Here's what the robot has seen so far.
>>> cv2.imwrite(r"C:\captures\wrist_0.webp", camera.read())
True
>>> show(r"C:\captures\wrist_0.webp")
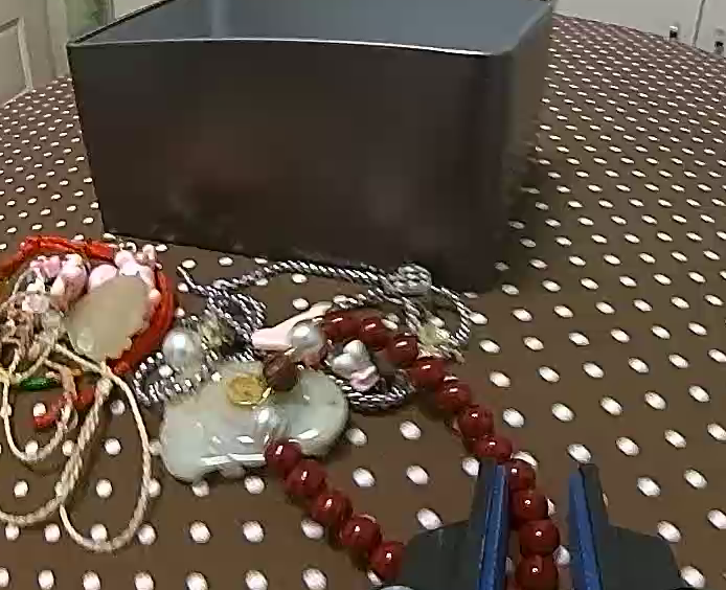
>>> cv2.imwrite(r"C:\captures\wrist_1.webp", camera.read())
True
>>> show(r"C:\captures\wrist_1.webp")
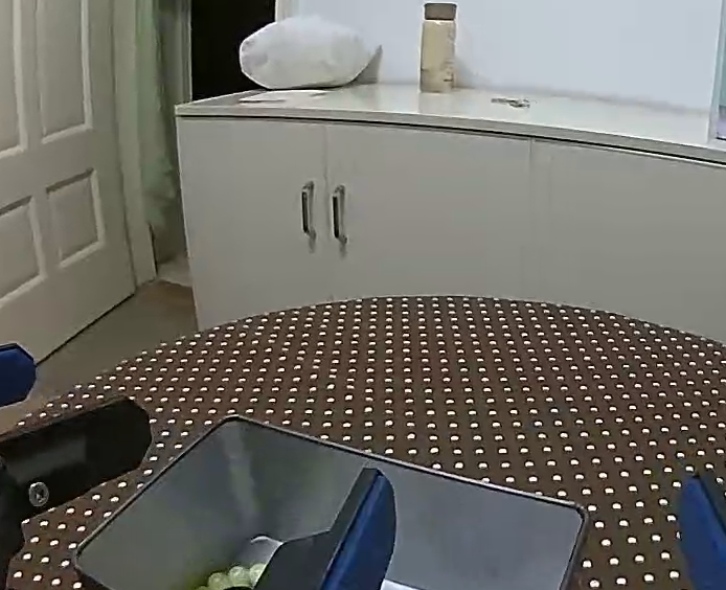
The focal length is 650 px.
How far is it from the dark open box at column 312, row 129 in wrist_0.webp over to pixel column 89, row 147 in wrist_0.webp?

Roughly 87 mm.

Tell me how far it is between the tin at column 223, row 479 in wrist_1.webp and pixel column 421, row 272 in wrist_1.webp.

Roughly 884 mm.

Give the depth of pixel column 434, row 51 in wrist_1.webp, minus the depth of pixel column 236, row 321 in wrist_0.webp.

1133 mm.

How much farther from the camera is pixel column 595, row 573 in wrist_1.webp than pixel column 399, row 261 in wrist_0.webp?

55 mm.

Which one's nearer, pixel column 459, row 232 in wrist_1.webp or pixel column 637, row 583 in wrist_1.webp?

Pixel column 637, row 583 in wrist_1.webp.

